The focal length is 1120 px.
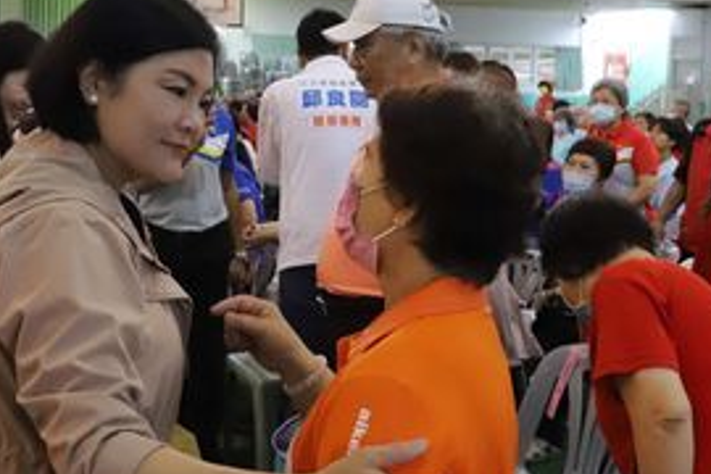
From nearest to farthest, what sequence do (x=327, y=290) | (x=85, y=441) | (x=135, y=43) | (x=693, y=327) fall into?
(x=85, y=441)
(x=135, y=43)
(x=693, y=327)
(x=327, y=290)

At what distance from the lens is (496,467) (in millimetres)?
1271

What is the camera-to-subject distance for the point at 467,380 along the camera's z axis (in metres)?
1.24

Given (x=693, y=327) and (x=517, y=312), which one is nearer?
(x=693, y=327)

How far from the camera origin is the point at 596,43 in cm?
1794

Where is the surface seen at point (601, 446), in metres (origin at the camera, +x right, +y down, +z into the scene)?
(0.63, 0.54, 2.99)

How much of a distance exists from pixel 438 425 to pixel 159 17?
558mm

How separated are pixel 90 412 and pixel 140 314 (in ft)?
0.46

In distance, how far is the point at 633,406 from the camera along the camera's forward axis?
169 centimetres

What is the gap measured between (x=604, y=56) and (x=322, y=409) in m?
17.4

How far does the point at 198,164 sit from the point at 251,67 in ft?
36.6

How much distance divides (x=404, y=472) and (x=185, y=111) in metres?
0.49

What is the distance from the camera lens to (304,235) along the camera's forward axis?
3.32 metres

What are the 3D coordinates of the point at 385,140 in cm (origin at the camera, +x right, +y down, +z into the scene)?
(4, -12, 139)

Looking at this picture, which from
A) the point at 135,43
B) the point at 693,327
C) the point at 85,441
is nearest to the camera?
the point at 85,441

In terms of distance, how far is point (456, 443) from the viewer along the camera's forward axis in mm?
1192

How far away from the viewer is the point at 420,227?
1.35 m

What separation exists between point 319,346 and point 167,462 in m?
2.18

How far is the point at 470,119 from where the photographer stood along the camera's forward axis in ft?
4.38

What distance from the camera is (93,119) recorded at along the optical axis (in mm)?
1314

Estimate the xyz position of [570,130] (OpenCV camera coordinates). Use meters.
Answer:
(1.64, -0.82, 8.67)

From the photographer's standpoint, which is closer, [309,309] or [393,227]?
[393,227]

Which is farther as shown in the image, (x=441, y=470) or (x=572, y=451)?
(x=572, y=451)
